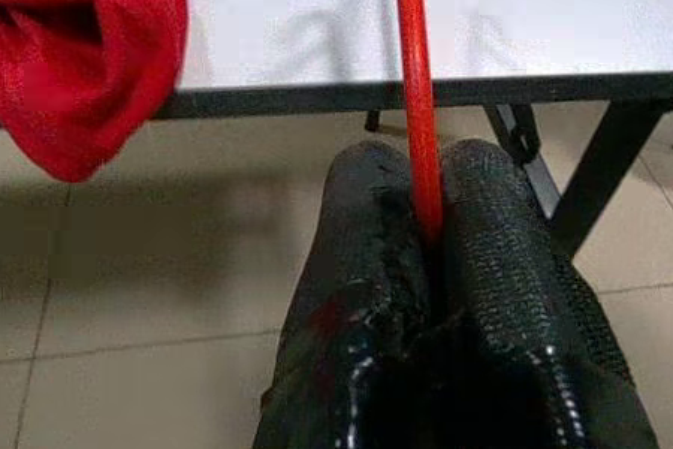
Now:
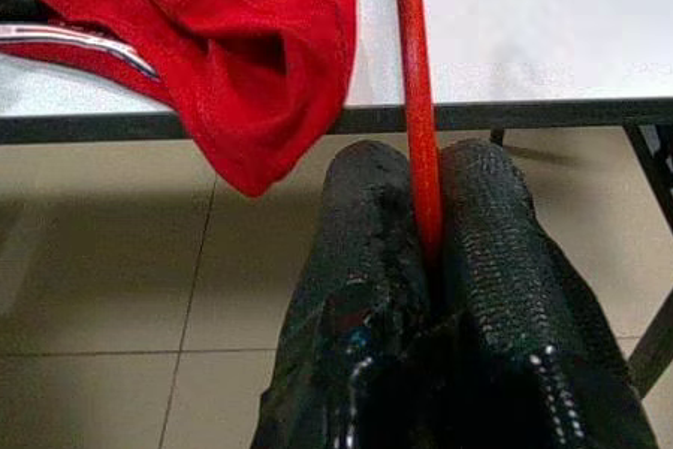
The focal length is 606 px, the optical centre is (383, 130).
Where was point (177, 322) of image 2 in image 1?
[29, 323]
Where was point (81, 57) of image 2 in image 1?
out of view
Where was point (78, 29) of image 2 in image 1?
out of view
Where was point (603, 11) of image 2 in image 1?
out of view
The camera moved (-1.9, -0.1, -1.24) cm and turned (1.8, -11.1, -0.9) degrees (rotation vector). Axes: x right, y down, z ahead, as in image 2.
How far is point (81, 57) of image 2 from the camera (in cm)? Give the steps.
Same point in image 1: out of view, so can't triangulate
Estimated depth ≈ 26.4 cm
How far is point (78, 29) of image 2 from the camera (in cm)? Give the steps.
Same point in image 1: out of view, so can't triangulate
Estimated depth ≈ 27.4 cm
